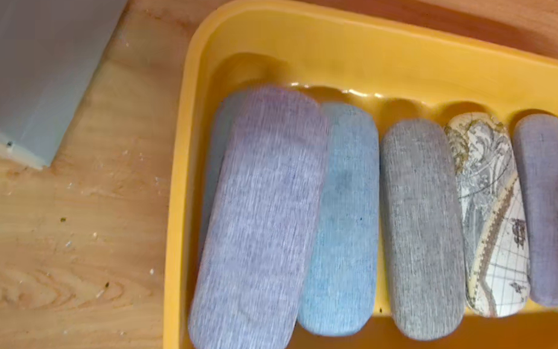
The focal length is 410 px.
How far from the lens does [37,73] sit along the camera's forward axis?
244 mm

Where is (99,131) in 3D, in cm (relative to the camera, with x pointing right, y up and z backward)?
(-12.0, 2.5, -31.0)

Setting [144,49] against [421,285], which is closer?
[421,285]

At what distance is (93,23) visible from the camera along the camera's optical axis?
282 mm

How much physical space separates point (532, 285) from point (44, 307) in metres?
0.356

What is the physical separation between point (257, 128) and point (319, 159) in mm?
41

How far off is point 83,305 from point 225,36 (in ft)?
0.616

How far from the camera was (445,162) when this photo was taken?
0.989 feet

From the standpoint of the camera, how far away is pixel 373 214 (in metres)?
0.288

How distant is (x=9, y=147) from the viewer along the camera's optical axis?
247 millimetres

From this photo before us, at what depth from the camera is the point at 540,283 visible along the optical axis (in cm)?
29.7

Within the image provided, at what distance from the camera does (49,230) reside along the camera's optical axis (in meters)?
0.292

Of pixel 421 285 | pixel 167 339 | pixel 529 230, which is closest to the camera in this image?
pixel 167 339

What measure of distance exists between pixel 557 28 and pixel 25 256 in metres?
0.504

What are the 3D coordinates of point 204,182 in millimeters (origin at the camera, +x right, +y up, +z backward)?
(-44, -6, -268)

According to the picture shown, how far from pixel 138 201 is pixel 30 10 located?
12.3 centimetres

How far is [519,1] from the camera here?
1.299ft

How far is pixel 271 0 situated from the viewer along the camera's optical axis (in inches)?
10.75

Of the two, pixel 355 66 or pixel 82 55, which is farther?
pixel 355 66

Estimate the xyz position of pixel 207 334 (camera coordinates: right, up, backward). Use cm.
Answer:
(-3.8, -8.4, -23.0)

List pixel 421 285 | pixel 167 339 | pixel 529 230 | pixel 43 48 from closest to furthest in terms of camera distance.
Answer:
pixel 167 339 → pixel 43 48 → pixel 421 285 → pixel 529 230

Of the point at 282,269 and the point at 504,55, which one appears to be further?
the point at 504,55
